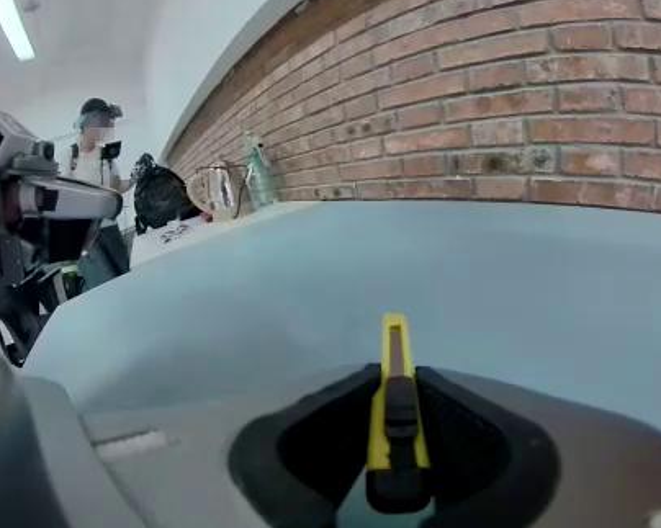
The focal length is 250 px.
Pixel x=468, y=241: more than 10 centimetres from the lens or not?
Yes
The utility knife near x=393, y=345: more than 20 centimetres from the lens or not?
No
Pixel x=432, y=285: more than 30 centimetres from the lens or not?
No
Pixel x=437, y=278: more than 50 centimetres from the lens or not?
No
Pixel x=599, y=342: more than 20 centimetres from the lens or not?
No
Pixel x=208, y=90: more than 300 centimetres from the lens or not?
No
